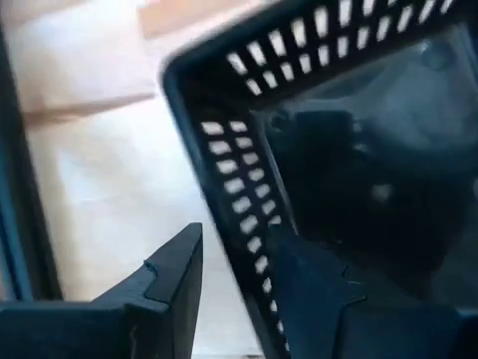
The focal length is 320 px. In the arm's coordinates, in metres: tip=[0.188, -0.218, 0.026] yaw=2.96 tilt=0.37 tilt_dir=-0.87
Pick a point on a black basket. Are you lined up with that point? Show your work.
Black basket: at (262, 86)
Spot straight below the gripper: (240, 238)
Offset right in the picture ≈ 0.002 m
Offset up in the picture ≈ 0.055 m
Picture right, in the arm's axes = (cos(yaw), sin(yaw)) = (cos(2.96), sin(2.96)) = (-0.984, 0.181)
Picture up, in the arm's axes = (-sin(yaw), cos(yaw)) = (-0.181, -0.984)
Move = offset right × picture right + offset up × picture up = 0.002 × (-0.984, 0.181) + 0.055 × (-0.181, -0.984) = (-0.012, -0.054) m
New position = tip + move = (0.188, -0.218) + (-0.012, -0.054) = (0.176, -0.272) m
Distance to move = √((-0.012)² + (-0.054)²) = 0.055 m
Lined up (within 0.02 m)? 0.055 ≥ 0.02, so no
